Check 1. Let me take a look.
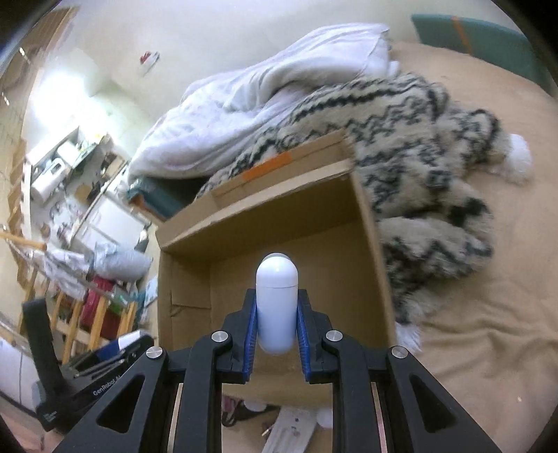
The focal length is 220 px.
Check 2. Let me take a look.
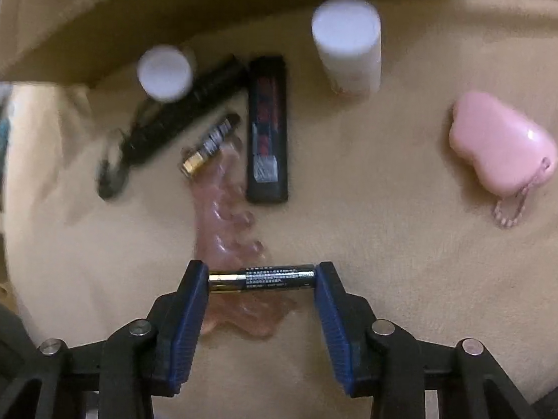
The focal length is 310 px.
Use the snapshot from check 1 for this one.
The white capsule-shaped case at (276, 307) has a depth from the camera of 99 mm.
